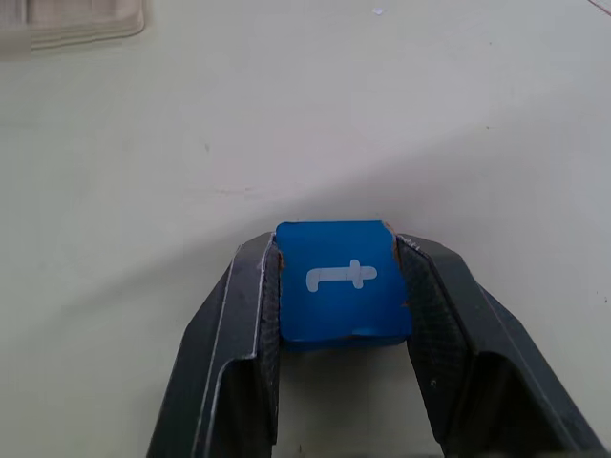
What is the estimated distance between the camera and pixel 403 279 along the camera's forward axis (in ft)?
0.300

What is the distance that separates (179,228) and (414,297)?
71 millimetres

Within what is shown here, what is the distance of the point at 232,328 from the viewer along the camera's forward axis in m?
0.063

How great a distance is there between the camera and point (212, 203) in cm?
11.9

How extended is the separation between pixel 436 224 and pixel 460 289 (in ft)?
0.179

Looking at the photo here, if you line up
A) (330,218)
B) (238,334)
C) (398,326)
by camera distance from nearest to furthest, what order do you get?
1. (238,334)
2. (398,326)
3. (330,218)

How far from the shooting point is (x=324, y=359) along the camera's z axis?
0.330ft

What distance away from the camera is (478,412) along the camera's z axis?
6.2 cm

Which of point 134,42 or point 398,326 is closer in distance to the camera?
point 398,326

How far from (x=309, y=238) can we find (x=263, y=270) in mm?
26

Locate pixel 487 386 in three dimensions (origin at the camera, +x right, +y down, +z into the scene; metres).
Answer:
(0.030, 0.026, 0.060)

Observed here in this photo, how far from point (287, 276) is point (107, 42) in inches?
5.17

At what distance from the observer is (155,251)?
109mm

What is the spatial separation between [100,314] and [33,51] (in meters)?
0.110

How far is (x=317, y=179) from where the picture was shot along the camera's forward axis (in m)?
0.125

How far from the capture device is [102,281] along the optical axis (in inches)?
4.09

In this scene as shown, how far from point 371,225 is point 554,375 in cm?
5.9

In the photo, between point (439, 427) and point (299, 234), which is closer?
point (439, 427)

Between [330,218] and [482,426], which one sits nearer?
[482,426]

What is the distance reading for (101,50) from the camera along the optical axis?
15.1 cm

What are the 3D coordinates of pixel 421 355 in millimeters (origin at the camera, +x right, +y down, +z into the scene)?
(25, 26, 78)

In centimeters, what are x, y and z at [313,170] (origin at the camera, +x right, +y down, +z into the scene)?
(0.4, -1.9, 12.6)

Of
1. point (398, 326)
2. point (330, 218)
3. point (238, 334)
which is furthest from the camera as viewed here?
point (330, 218)
